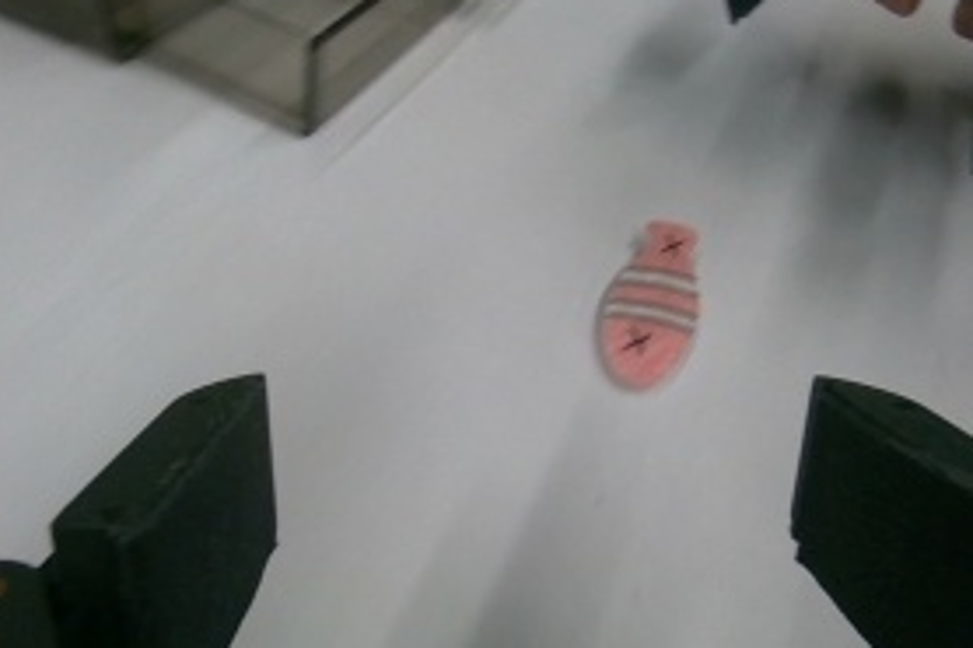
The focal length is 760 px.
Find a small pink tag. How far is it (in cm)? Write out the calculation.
Position in the image: (652, 299)
Endpoints: (600, 306), (698, 306)
Apparent size = 698 - 600 = 98 px
Physical size ≈ 2.8 cm
Distance = focal length · physical size / apparent size = 760 · 2.8 / 98 = 21.7 cm
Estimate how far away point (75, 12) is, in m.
0.230
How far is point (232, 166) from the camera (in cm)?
21.7
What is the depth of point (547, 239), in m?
0.216
